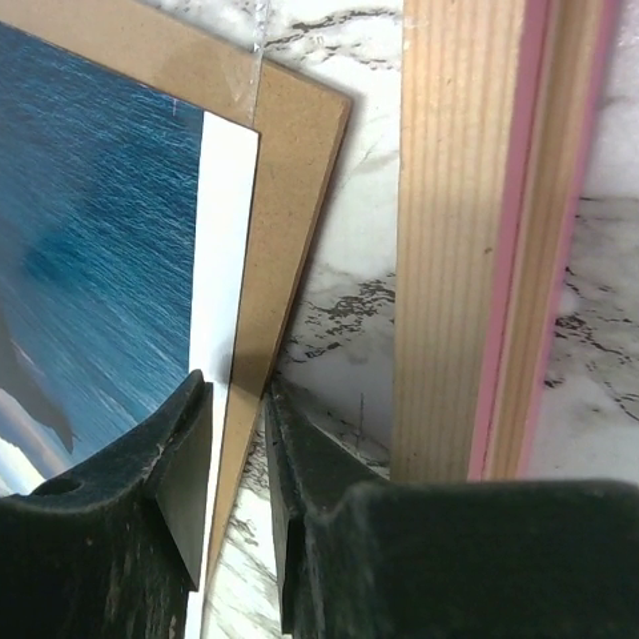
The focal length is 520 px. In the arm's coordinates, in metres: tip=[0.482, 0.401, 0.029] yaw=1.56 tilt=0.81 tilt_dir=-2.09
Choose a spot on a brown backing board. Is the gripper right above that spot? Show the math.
Brown backing board: at (125, 36)
Spot straight below the gripper: (248, 385)
Offset right in the image ≈ -0.034 m
Offset up in the image ≈ 0.090 m
Image right, in the arm's axes = (cos(yaw), sin(yaw)) = (cos(1.56), sin(1.56)) = (0.011, 1.000)
Image up, in the arm's axes = (-sin(yaw), cos(yaw)) = (-1.000, 0.011)
Move = offset right * image right + offset up * image up = -0.034 * (0.011, 1.000) + 0.090 * (-1.000, 0.011) = (-0.090, -0.033) m
Goal = tip + move = (0.482, 0.401) + (-0.090, -0.033) = (0.392, 0.368) m
Distance to move = sqrt((-0.090)^2 + (-0.033)^2) = 0.096 m
Lined up (within 0.02 m)? 0.096 >= 0.02, so no
